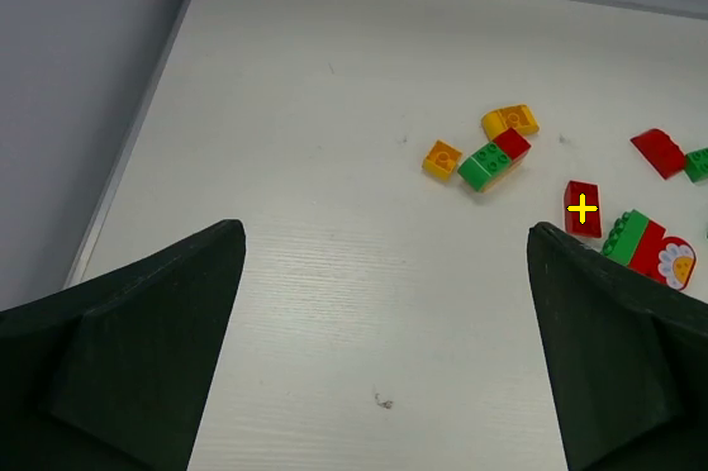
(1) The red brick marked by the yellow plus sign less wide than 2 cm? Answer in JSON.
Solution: {"answer": false}
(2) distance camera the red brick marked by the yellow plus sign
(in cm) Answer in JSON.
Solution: {"answer_cm": 52.1}
